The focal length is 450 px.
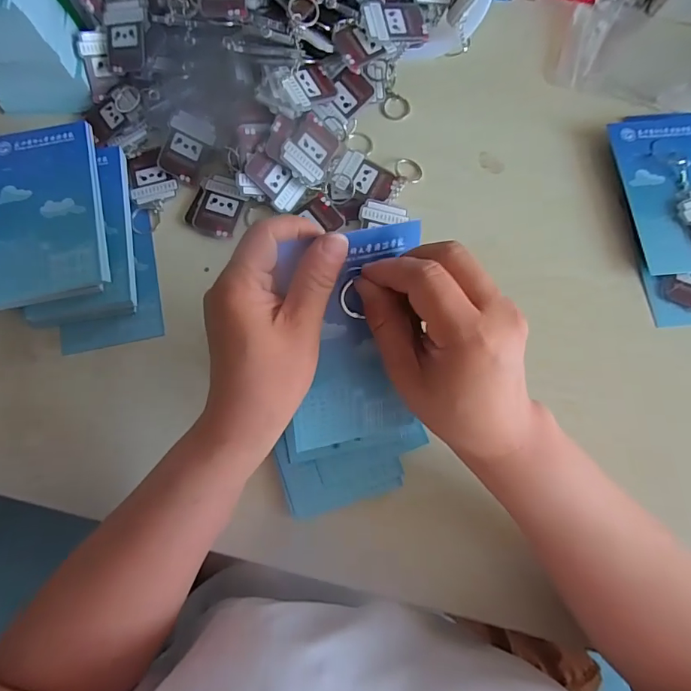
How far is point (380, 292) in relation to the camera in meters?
0.224

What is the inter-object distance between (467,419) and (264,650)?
0.148 m

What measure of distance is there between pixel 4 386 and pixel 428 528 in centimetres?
32.0

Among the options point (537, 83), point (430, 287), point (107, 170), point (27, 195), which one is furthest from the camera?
point (537, 83)

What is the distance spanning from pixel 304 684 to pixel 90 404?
0.773ft

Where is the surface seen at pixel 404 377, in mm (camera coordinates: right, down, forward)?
(27, 14, 230)

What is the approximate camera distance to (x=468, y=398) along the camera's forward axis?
21.7cm

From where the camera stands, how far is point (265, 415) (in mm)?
219

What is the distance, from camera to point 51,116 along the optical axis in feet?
1.175

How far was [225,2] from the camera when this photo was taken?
0.315m

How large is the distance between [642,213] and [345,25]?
0.280m

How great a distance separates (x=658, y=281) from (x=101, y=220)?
1.411 feet

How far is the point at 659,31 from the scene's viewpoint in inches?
17.41

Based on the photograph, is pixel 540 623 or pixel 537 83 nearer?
pixel 540 623

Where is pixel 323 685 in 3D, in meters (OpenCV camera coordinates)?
(-0.012, 0.152, 0.221)

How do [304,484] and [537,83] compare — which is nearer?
[304,484]

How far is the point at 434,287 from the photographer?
0.657ft

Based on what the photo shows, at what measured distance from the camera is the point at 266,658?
8.85 inches

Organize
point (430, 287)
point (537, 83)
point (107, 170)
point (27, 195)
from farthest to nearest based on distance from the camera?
point (537, 83), point (107, 170), point (27, 195), point (430, 287)

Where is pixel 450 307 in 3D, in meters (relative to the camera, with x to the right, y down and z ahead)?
(0.043, -0.017, 0.199)

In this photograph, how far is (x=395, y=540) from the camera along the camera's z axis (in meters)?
0.340

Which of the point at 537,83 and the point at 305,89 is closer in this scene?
the point at 305,89

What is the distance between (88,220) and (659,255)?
1.428 feet
